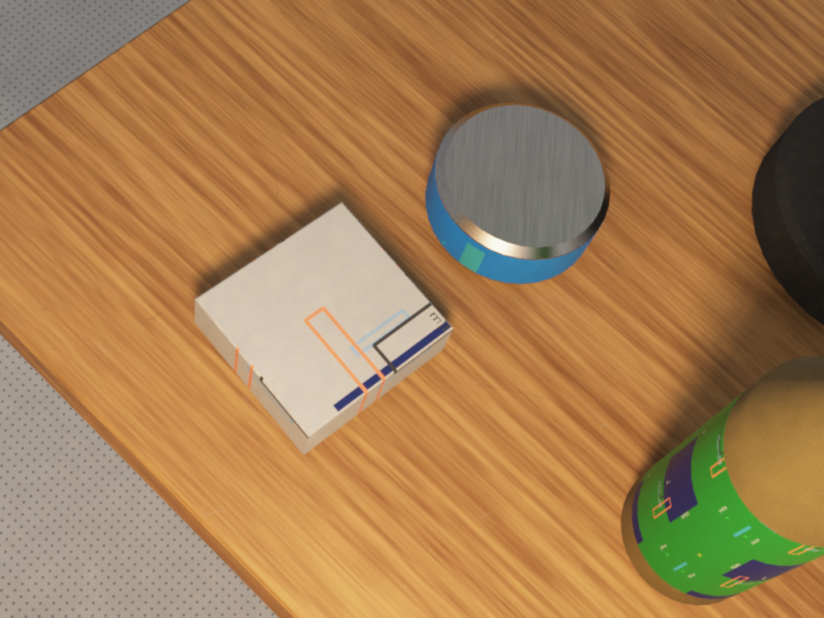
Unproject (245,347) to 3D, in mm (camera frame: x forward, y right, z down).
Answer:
(499, -71, 16)

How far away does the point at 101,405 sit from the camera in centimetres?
50.7

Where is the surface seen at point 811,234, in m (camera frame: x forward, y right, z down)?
(0.563, 0.192, -0.036)

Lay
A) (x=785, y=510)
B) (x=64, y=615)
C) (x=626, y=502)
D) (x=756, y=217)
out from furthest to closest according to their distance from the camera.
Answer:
(x=64, y=615), (x=756, y=217), (x=626, y=502), (x=785, y=510)

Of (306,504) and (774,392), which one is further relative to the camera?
(306,504)

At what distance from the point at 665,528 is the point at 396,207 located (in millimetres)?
201

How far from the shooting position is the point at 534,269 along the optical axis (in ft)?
1.794

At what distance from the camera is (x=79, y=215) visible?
1.777 ft

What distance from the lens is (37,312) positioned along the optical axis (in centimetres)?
51.9

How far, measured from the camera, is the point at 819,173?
579 mm

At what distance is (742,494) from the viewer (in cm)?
41.3

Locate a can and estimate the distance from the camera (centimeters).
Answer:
(517, 193), 54.5 centimeters

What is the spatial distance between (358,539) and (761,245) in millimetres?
254

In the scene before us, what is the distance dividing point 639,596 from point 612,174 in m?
0.214

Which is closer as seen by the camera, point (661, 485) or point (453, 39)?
point (661, 485)

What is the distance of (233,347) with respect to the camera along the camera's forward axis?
0.501 metres

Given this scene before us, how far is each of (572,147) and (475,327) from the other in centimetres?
9.8

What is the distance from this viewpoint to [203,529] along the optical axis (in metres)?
0.498
